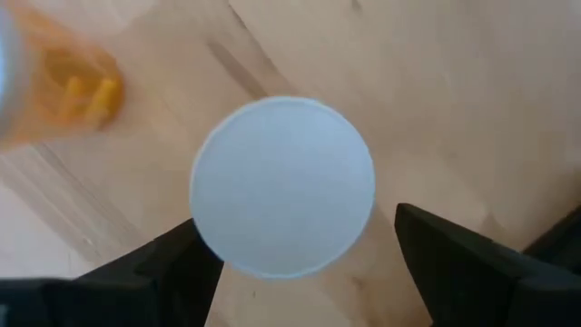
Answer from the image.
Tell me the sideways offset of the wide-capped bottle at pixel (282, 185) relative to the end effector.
left 0.5 inches

